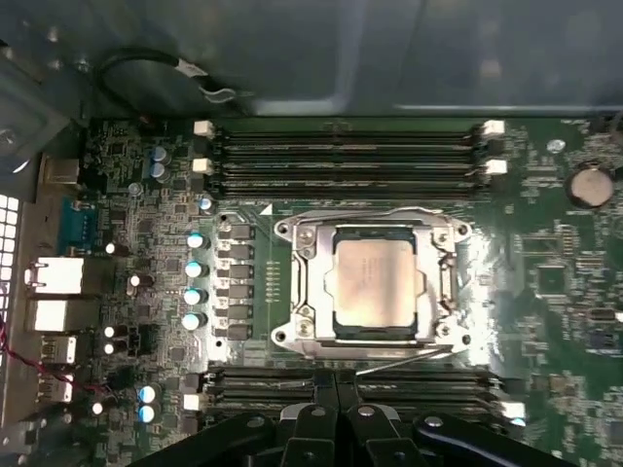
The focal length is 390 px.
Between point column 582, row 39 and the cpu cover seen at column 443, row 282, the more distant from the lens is the cpu cover seen at column 443, row 282.
